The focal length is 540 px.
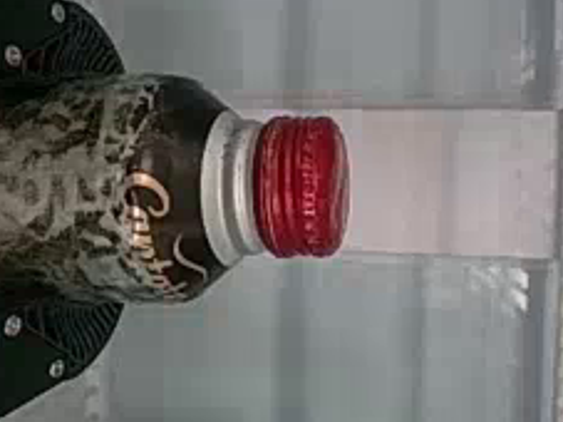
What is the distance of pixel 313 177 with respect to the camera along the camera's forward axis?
12.2 cm

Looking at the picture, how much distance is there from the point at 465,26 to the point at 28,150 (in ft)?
0.843

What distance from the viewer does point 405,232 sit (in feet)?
1.017

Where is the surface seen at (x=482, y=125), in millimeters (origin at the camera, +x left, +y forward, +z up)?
(-112, 295, 48)

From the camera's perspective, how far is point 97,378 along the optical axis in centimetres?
36.4

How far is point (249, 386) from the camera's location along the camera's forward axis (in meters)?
0.359

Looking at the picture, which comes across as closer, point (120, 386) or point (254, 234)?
point (254, 234)

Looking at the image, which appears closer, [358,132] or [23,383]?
[23,383]

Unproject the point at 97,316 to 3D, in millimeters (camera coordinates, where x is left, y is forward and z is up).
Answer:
(52, 156, -30)

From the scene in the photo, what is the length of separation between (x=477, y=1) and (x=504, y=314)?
185 mm

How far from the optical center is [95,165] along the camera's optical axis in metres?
0.124

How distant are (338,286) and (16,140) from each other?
0.782 ft

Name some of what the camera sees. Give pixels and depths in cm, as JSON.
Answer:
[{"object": "red-capped bottle", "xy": [53, 189], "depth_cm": 12.7}]

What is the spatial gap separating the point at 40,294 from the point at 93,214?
0.035 metres

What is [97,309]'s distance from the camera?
155mm

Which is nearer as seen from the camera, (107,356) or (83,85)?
(83,85)

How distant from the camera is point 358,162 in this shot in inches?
12.26

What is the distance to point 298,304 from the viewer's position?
347 mm
